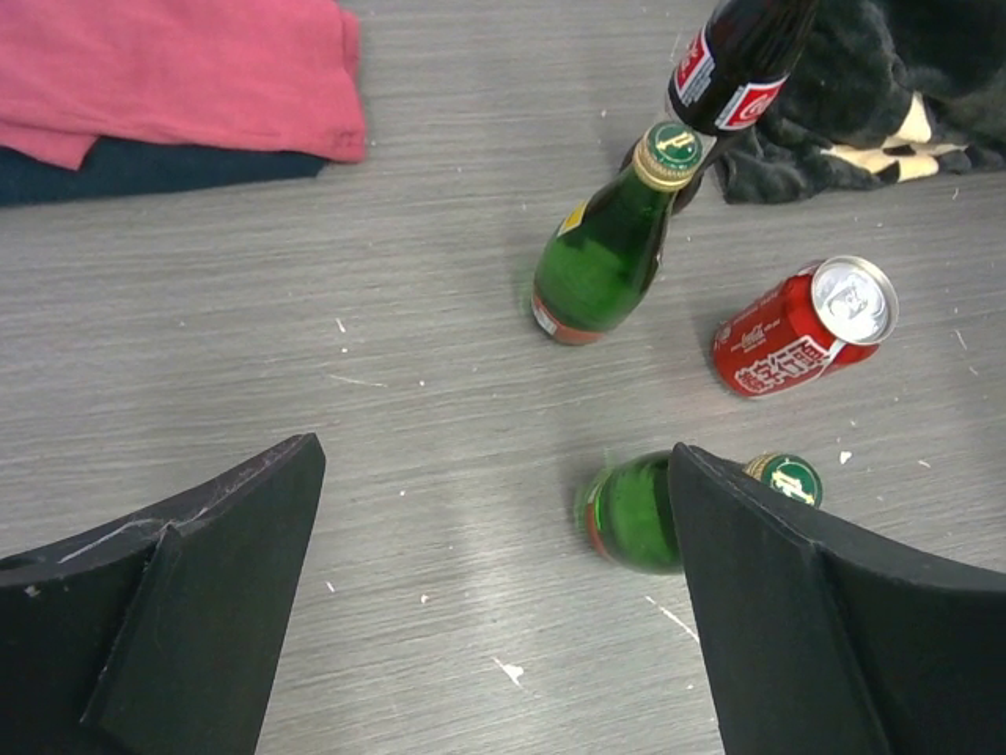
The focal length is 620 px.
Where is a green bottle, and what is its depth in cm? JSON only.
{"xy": [599, 263], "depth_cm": 33.5}
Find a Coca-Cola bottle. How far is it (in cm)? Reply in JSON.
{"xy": [731, 71], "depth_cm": 33.5}
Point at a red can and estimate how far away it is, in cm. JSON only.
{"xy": [826, 318], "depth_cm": 33.9}
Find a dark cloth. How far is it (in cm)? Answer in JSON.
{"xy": [892, 98], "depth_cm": 46.4}
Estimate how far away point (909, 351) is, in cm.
47.7
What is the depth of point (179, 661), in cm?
8.4
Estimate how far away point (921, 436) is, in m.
0.46
